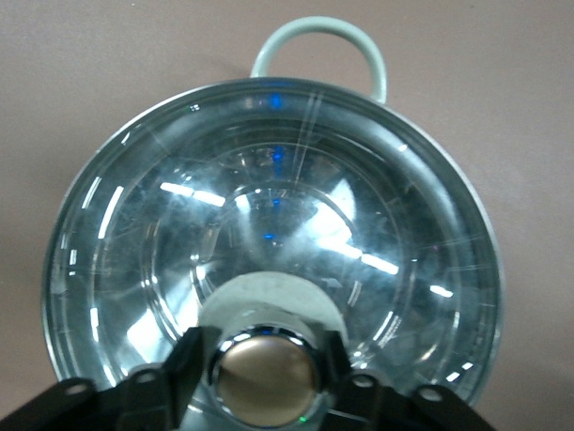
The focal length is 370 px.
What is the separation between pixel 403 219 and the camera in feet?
0.694

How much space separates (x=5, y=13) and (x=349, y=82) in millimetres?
283

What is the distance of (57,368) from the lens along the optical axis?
18.7 cm

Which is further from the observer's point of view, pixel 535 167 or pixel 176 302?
pixel 535 167

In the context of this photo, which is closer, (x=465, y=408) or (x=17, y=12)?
(x=465, y=408)

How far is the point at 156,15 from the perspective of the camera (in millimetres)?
295

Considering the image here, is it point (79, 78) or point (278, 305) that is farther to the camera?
point (79, 78)

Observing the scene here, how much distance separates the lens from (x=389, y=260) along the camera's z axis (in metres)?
0.219

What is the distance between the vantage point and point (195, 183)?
216 mm

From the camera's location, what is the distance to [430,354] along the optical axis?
0.701 feet

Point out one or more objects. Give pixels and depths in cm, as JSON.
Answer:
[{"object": "copper-topped knob", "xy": [265, 377], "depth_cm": 13.4}]

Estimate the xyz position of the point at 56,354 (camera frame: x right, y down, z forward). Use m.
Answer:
(-0.122, 0.074, 0.189)

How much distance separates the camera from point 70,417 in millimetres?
97

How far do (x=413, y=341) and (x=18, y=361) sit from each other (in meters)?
0.352

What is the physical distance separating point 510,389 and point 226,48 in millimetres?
399

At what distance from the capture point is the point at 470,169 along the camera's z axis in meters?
0.312

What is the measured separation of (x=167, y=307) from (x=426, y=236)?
0.160 m

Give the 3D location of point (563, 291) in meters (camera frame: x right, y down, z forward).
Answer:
(0.250, 0.069, 0.327)
